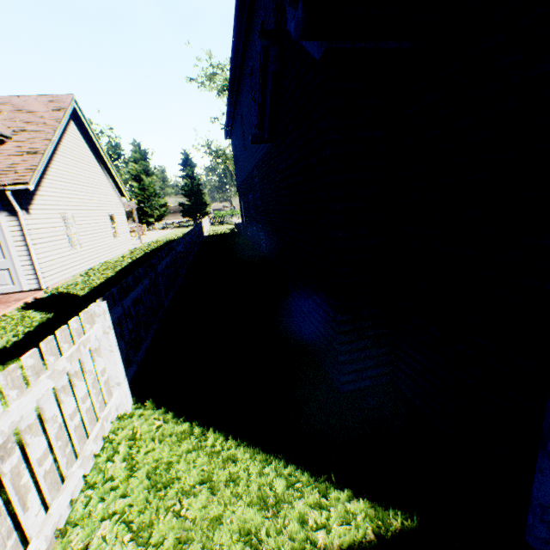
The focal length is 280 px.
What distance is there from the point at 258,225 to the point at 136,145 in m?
40.6

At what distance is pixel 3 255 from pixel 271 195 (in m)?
9.32

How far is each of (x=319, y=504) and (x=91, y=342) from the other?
2.38 meters

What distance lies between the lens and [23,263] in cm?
941

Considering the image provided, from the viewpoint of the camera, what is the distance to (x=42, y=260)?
9594 mm

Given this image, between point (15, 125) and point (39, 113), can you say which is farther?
point (39, 113)

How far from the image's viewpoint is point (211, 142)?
61.5 meters

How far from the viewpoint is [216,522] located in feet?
6.38

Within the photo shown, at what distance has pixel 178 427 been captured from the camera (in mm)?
2781

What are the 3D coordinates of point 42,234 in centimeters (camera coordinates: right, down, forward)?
(-829, -146, 980)

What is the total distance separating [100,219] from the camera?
14820 mm

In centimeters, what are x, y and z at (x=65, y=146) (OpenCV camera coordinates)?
(-934, -573, 1227)

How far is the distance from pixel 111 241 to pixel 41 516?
16.4 metres

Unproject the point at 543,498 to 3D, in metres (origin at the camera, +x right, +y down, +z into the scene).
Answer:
(1.42, 1.18, 1.45)

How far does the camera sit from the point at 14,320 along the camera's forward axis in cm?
664

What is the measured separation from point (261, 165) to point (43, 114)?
33.0 feet

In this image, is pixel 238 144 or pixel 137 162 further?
pixel 137 162

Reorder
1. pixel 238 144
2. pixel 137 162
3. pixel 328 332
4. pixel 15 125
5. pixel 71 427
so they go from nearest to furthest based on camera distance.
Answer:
pixel 71 427
pixel 328 332
pixel 15 125
pixel 238 144
pixel 137 162

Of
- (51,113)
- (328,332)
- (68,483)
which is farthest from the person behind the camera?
(51,113)

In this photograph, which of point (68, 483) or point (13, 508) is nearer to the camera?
point (68, 483)

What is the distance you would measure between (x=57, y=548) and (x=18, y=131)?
14.1 m

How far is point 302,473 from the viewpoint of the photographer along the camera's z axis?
228cm

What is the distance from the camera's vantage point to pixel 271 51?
3312mm
